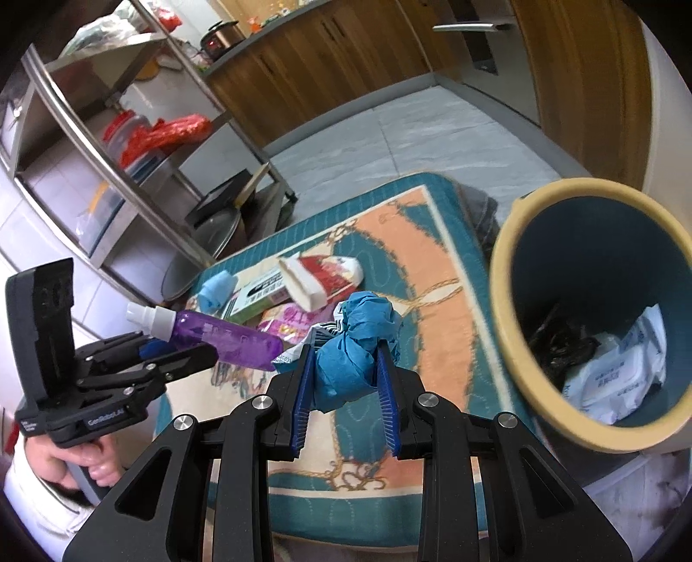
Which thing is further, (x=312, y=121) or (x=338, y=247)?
(x=312, y=121)

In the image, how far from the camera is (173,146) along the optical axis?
1.553 feet

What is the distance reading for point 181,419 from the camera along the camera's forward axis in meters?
0.065

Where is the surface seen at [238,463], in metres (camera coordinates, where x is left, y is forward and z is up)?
(0.027, 0.052, -0.044)

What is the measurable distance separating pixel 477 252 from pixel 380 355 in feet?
0.642

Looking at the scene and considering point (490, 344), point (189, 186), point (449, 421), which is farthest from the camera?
point (189, 186)

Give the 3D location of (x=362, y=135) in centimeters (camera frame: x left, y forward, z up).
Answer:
(-7.6, 113.1, 72.0)

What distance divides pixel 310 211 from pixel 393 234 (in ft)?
2.195

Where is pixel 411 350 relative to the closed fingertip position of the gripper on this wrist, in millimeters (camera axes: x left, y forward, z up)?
(-55, 91, -19)

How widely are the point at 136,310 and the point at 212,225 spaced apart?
631 mm

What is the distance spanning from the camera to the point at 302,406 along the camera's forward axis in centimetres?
8.3

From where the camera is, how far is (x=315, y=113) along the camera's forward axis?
137.3cm

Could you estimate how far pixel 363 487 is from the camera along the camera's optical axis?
6.53 inches

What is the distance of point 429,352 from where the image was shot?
21.1 cm

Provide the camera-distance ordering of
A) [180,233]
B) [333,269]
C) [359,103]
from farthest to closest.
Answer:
[359,103] → [180,233] → [333,269]

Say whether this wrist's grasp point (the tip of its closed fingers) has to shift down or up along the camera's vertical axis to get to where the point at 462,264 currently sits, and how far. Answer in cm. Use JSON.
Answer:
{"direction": "up", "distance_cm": 5.7}

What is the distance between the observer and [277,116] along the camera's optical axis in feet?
4.505

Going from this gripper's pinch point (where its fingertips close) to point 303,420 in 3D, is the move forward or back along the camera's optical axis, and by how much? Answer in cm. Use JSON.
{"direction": "back", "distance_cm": 4.8}

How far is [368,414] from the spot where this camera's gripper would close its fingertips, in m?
0.105

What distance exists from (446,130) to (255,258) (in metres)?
0.872

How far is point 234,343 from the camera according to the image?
175 mm

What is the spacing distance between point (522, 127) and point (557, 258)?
62.8 cm

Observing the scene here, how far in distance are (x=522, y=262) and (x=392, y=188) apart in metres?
0.211

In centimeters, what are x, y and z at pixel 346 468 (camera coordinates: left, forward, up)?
(0.0, 18.2, -15.0)

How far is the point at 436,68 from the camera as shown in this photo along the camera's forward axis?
3.386 ft

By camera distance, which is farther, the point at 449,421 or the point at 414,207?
the point at 414,207

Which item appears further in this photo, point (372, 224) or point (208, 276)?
point (208, 276)
